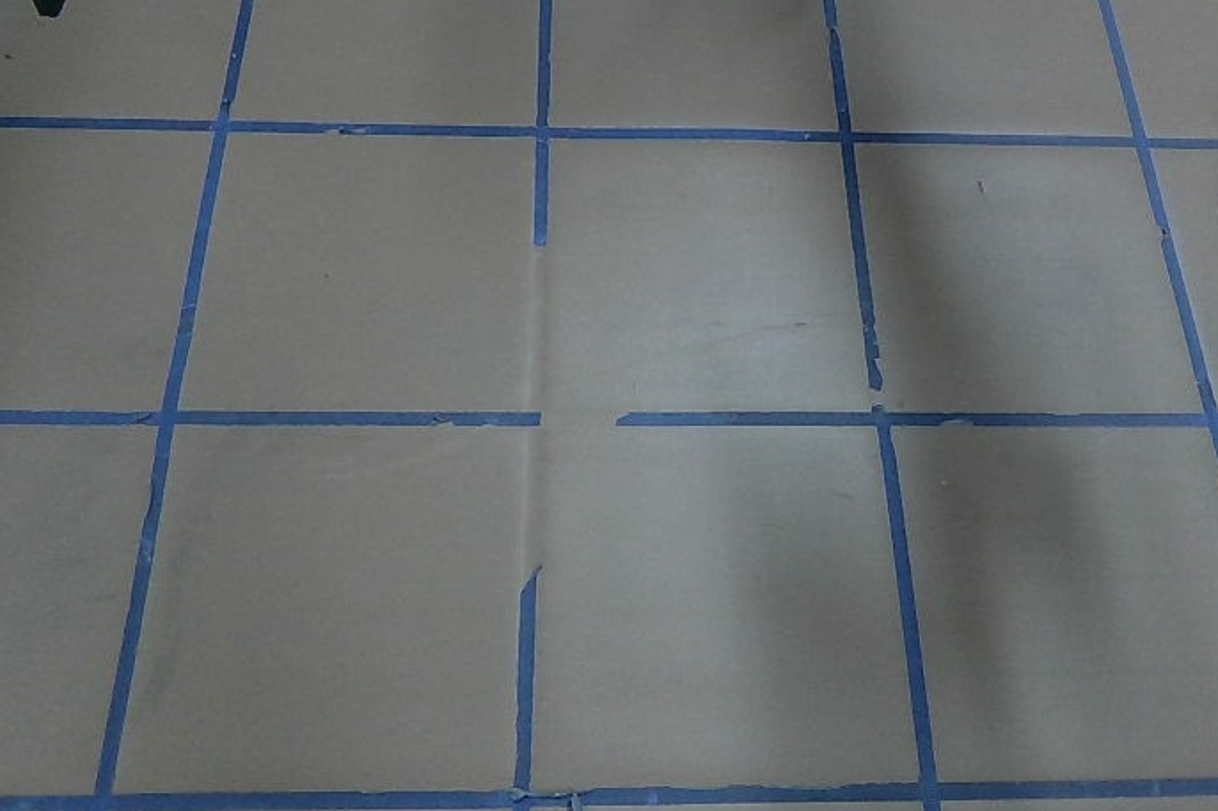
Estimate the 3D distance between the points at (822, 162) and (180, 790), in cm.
61.3
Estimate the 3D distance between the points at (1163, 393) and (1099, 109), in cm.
24.6
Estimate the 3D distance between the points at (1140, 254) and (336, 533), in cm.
62.2
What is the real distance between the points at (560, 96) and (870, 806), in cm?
55.3
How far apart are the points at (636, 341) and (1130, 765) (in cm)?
41.2
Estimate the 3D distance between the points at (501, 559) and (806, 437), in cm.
22.4
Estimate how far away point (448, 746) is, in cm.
74.4
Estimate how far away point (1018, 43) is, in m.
1.037
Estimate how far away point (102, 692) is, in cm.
74.9
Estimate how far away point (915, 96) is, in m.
1.002
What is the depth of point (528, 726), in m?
0.751
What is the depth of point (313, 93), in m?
0.981
